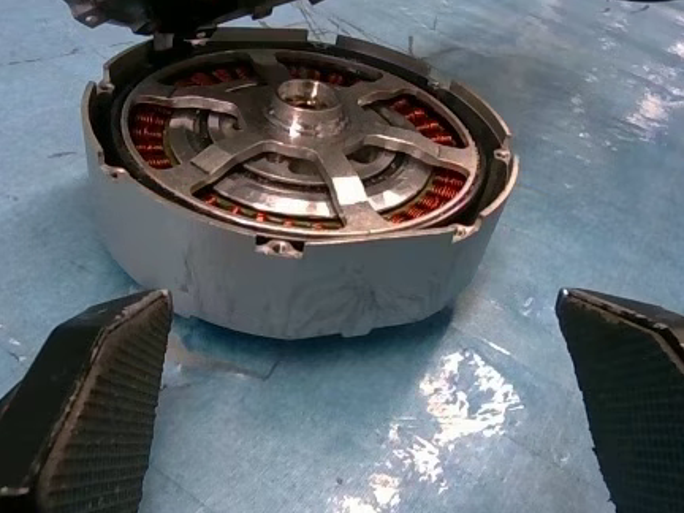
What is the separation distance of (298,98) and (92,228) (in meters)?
0.056

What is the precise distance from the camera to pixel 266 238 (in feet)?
0.337

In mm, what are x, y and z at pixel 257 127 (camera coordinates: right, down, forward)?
(-18, -27, 131)

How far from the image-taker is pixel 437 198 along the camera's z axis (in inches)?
4.97

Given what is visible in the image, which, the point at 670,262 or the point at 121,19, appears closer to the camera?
the point at 121,19

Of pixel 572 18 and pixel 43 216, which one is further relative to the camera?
pixel 572 18

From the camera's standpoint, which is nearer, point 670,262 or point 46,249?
point 46,249

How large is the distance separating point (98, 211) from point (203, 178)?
2.4 cm

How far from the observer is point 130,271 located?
122 millimetres

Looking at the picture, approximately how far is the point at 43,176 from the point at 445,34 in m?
0.194

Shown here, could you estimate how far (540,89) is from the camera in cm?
24.8

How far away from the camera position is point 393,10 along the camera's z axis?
0.295 metres

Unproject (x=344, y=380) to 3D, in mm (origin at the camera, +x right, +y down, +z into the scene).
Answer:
(0, 24, 120)

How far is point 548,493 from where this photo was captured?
0.110 meters

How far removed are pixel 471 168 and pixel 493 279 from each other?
3.2cm

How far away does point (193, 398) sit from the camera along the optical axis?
0.362 feet

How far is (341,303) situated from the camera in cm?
11.2

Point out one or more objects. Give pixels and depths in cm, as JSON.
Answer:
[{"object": "motor housing", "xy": [290, 205], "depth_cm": 11.7}]
